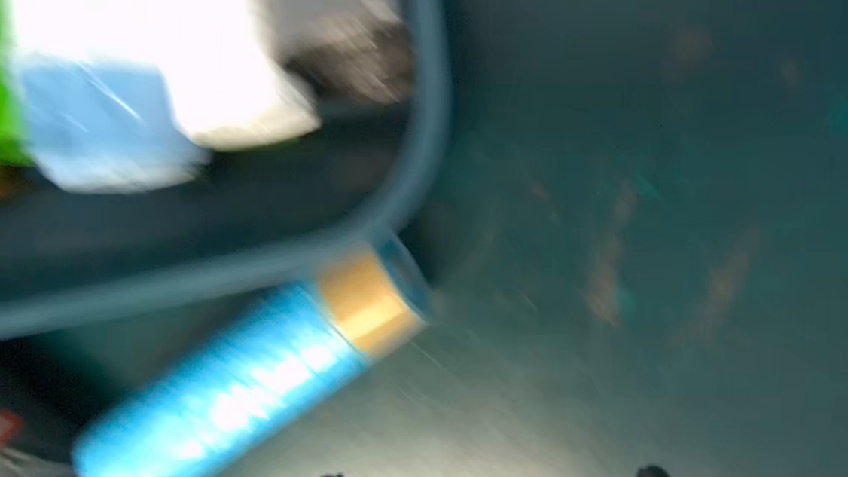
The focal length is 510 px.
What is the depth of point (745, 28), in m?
0.211
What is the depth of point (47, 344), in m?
0.251
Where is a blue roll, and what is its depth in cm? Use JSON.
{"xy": [315, 332], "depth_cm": 19.3}
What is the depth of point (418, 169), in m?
0.154
